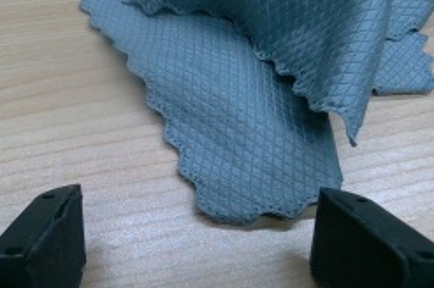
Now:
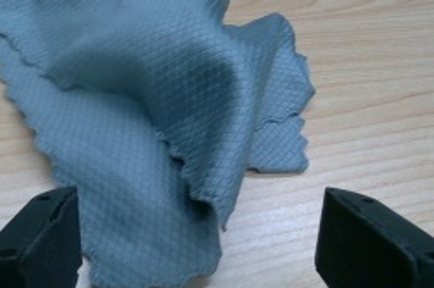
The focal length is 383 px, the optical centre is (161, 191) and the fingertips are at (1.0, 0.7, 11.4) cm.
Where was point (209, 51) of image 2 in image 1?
out of view
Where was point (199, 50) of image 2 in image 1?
out of view
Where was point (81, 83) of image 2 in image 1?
[170, 5]
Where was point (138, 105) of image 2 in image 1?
[233, 26]
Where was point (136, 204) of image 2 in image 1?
[241, 126]
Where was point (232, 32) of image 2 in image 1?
out of view
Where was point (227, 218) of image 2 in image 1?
[356, 131]
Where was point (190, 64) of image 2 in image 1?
out of view
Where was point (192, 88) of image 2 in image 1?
out of view
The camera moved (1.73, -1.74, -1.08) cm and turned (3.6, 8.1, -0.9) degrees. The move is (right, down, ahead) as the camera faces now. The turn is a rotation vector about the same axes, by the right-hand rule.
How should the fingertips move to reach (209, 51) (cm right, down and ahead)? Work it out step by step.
Same point in image 1: out of view, so can't triangulate
Depth by eye ≈ 13.4 cm
Right of the camera = (x − centre x) × depth ÷ focal length = (209 − 161) × 13.4 ÷ 383 = 1.7 cm
Down from the camera = (y − centre y) × depth ÷ focal length = (51 − 191) × 13.4 ÷ 383 = -4.9 cm
From the fingertips = (right, down, depth) − fingertips = (1.7, -4.9, 13.4) − (1.0, 0.7, 11.4) = (0.7, -5.6, 2.0) cm
Between the fingers? no
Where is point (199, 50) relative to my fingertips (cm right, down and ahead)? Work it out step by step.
Same point in image 1: out of view, so can't triangulate
Depth by eye ≈ 13.5 cm
Right of the camera = (x − centre x) × depth ÷ focal length = (199 − 161) × 13.5 ÷ 383 = 1.3 cm
Down from the camera = (y − centre y) × depth ÷ focal length = (50 − 191) × 13.5 ÷ 383 = -5.0 cm
From the fingertips = (right, down, depth) − fingertips = (1.3, -5.0, 13.5) − (1.0, 0.7, 11.4) = (0.3, -5.7, 2.1) cm
Between the fingers? no
